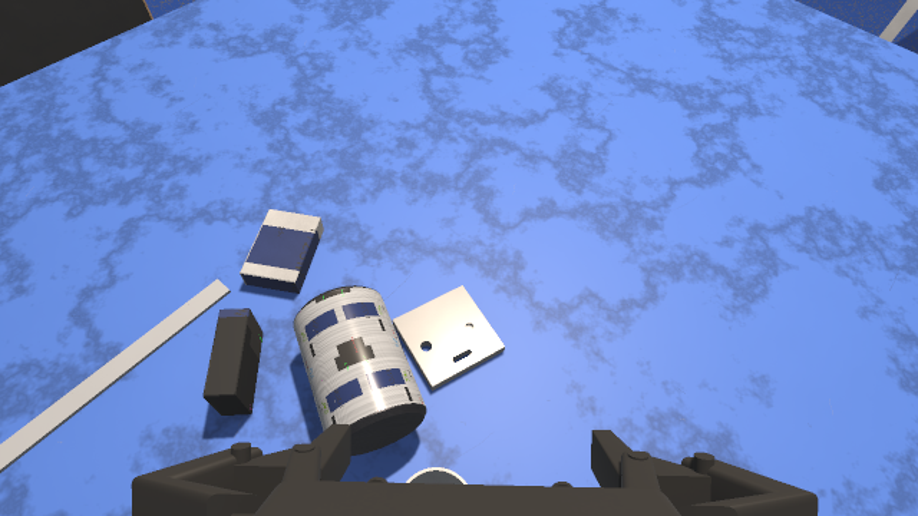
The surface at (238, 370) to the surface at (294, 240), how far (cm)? 14.0 cm
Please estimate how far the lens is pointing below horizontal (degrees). 56°
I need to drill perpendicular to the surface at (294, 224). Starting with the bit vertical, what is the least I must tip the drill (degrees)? 0°
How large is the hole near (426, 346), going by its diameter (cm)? 1.0 cm
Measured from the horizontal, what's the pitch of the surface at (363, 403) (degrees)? 8°
